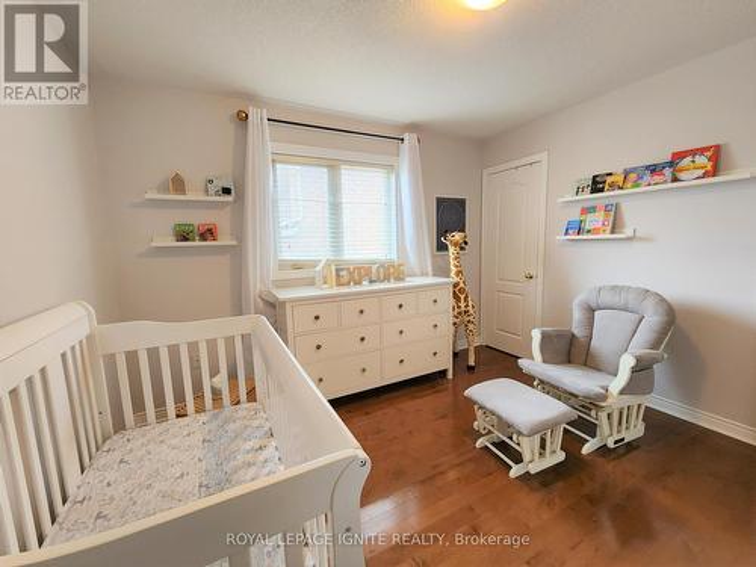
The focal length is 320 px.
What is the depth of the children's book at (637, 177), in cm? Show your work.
Opposite edges: (623, 177), (648, 177)
True span ≈ 18.1 cm
Span in the image = 648 - 623 = 25 px
Depth = focal length × true span / span in the image = 320 × 18.1 / 25 = 231.7 cm
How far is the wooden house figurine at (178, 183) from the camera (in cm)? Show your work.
Opposite edges: (177, 171), (177, 195)
True span ≈ 15.8 cm
Span in the image = 195 - 171 = 24 px
Depth = focal length × true span / span in the image = 320 × 15.8 / 24 = 210.7 cm
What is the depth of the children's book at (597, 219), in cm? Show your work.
Opposite edges: (579, 218), (615, 218)
True span ≈ 28.8 cm
Span in the image = 615 - 579 = 36 px
Depth = focal length × true span / span in the image = 320 × 28.8 / 36 = 256.0 cm
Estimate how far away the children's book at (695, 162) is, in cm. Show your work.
Opposite edges: (672, 167), (720, 159)
True span ≈ 30.2 cm
Span in the image = √((720 - 672)² + (167 - 159)²) = 49 px
Depth = focal length × true span / span in the image = 320 × 30.2 / 49 = 197.2 cm
